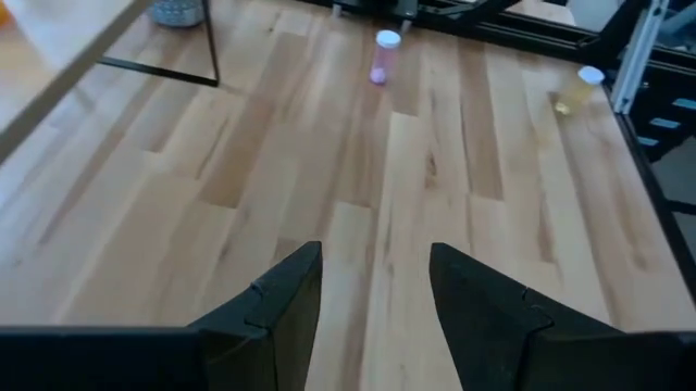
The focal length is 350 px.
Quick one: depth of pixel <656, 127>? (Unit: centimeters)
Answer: Approximately 61.0 cm.
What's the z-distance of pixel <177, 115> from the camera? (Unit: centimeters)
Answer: Approximately 37.5 cm.
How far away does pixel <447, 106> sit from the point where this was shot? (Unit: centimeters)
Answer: Approximately 44.4 cm.
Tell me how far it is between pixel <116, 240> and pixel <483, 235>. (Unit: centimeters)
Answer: Approximately 33.0 cm.
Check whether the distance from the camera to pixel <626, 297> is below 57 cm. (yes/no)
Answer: Yes.
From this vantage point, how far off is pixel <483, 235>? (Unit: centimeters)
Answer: Approximately 34.6 cm.
